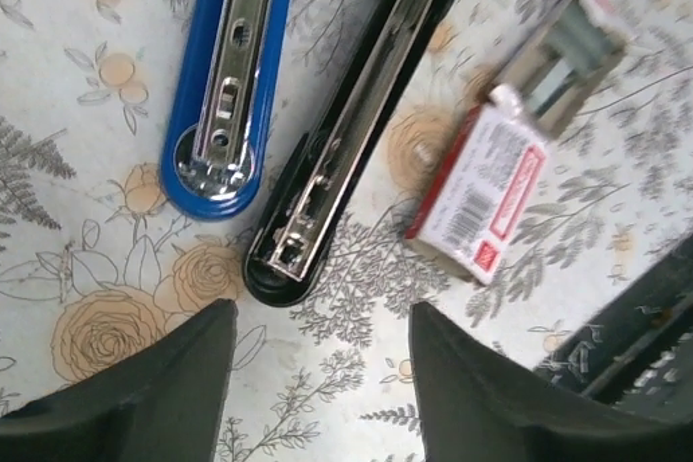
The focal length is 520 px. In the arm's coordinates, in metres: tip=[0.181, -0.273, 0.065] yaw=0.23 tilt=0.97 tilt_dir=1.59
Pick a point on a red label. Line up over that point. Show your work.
Red label: pixel (521, 186)
Where the gripper would land: (292, 305)
Gap right in the picture ≈ 0.098 m
Gap up in the picture ≈ 0.048 m
Picture right, in the arm's axes = (cos(yaw), sin(yaw)) = (cos(0.23), sin(0.23)) = (0.974, 0.228)
Picture up, in the arm's axes = (-sin(yaw), cos(yaw)) = (-0.228, 0.974)
Move = gap right · picture right + gap up · picture up = 0.098 · (0.974, 0.228) + 0.048 · (-0.228, 0.974) = (0.085, 0.069) m
Goal = tip + move = (0.181, -0.273) + (0.085, 0.069) = (0.266, -0.204) m
Length of the move = √(0.085² + 0.069²) = 0.109 m
Lined up already (within 0.02 m)? 0.109 ≥ 0.02, so no
